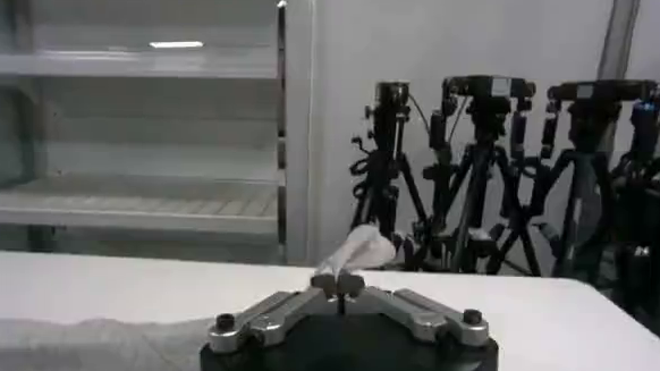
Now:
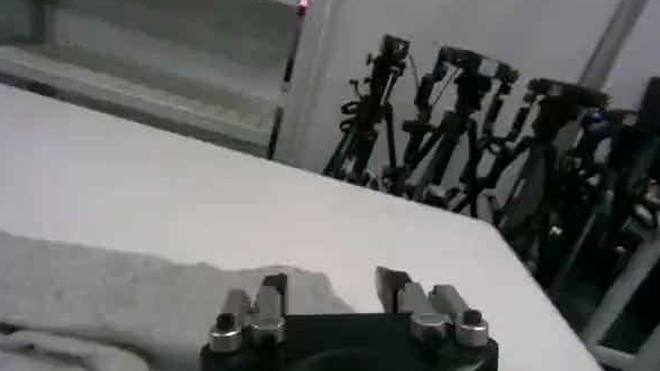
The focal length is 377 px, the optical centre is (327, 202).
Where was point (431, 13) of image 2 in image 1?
[418, 49]
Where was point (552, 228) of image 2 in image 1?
[637, 249]
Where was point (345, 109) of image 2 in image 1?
[354, 169]
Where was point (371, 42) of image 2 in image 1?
[365, 93]
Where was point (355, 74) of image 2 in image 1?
[356, 131]
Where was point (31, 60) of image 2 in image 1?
[17, 202]
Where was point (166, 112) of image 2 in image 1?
[161, 224]
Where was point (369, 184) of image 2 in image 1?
[402, 247]
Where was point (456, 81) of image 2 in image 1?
[468, 110]
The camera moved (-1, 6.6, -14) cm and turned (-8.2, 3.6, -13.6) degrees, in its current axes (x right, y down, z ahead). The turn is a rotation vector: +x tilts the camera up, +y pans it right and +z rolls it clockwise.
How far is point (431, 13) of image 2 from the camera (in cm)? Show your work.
Match in image 1: (418, 49)
Lens distortion: small
Corrected for the turn = (418, 49) rotated by (8.2, -3.6, 13.6) degrees = (440, 11)
Disparity in x = 440 - 431 = 9 px, too small to triangulate
Depth by eye ~ 138.1 cm
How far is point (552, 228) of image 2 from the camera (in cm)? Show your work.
Match in image 1: (637, 249)
Lens distortion: small
Corrected for the turn = (637, 249) rotated by (8.2, -3.6, 13.6) degrees = (582, 258)
Disparity in x = 582 - 552 = 30 px
Pixels from centre = 582 - 327 = 255 px
Depth = (focal length * move right - pixels from centre * move ahead) / disparity = (377 * (-1) - 255 * (-14)) / 30 = (-377 - (-3570)) / 30 = 3193 / 30 = 106.4 cm
